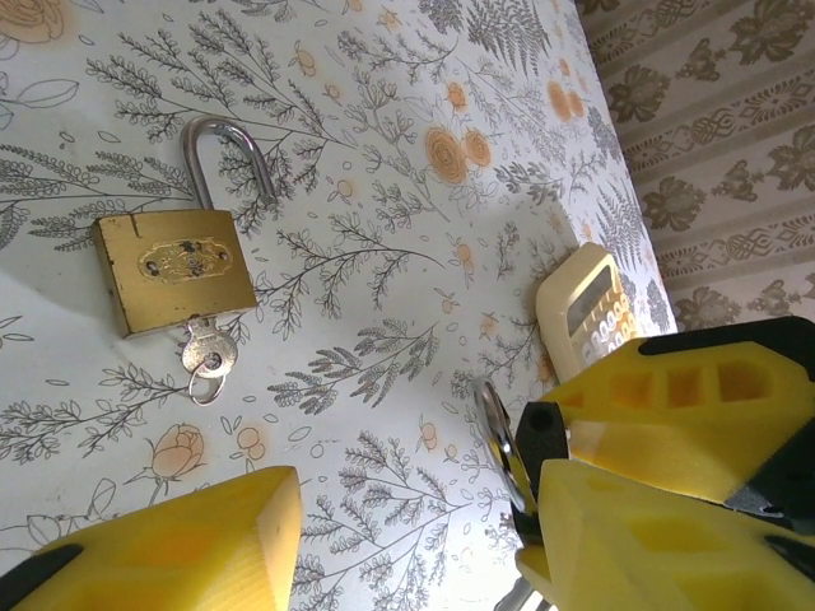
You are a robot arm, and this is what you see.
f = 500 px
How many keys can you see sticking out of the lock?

Just one.

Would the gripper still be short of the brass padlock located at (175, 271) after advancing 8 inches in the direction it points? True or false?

False

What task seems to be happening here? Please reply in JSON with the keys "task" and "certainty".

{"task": "possibly handling the open padlock with the yellow gripper, such as picking it up or closing it", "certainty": "low"}

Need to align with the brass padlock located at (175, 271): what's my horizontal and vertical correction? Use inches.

left 3.2, then up 0.4

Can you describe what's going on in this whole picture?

A brass padlock with its shackle open and a key in it lies on a white cloth printed with grey leafy sprigs and orange flowers. A cream handheld device with rows of buttons, which looks like a calculator, sits further off, near a beige patterned wallpaper or fabric. Chunky yellow and black gripper parts reach in from the bottom and right.

